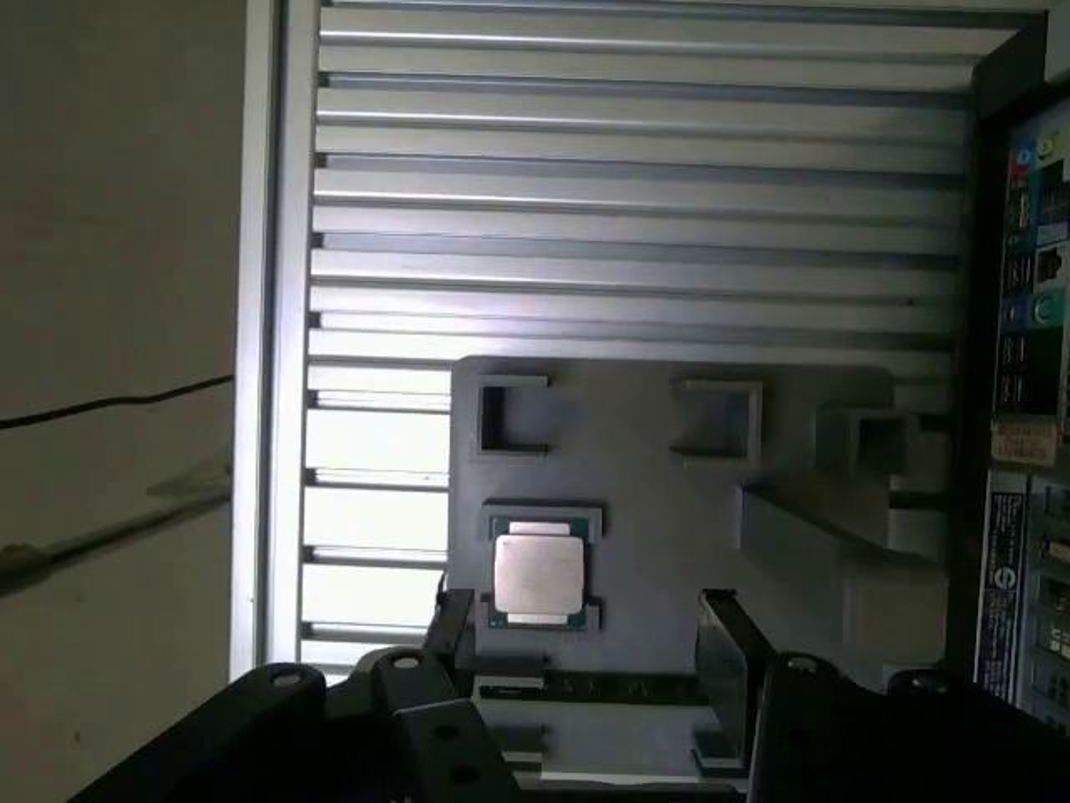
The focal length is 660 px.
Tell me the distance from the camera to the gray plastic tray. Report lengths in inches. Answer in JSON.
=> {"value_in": 12.8}
